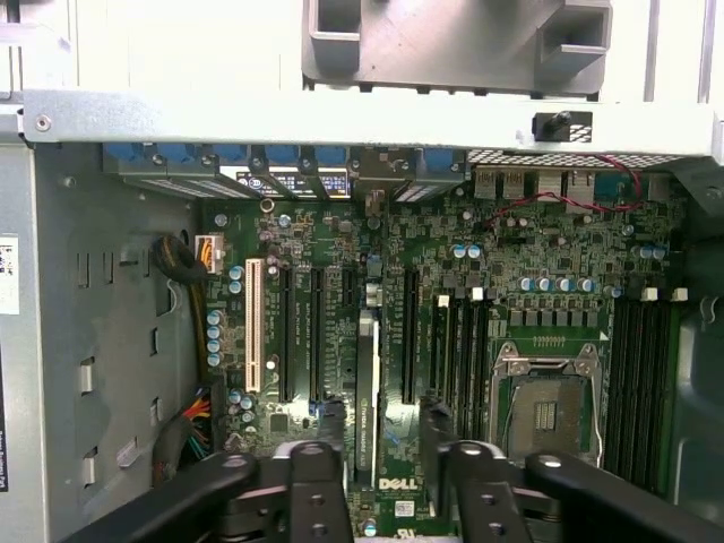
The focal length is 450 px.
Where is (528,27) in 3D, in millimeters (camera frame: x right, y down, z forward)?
(114, -169, 299)

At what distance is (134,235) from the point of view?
213 mm

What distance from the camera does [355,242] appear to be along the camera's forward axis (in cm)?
29.3

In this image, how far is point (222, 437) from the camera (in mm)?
290

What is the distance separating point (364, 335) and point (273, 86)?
0.605 feet

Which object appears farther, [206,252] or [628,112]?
[206,252]

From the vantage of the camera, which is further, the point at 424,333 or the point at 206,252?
the point at 424,333

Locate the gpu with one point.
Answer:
(367, 390)

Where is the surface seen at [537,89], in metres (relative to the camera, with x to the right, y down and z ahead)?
(0.122, -0.129, 0.305)

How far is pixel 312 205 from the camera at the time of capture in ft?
0.954

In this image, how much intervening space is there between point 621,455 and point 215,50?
0.393 m

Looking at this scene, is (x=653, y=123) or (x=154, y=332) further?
(x=154, y=332)

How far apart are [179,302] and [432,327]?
15.9 cm

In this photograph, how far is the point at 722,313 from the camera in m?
0.272

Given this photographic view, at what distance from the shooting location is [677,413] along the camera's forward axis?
30.4 centimetres

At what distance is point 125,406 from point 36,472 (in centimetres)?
5.3

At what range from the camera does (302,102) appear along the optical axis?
0.460 feet

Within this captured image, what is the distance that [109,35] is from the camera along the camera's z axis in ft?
0.971
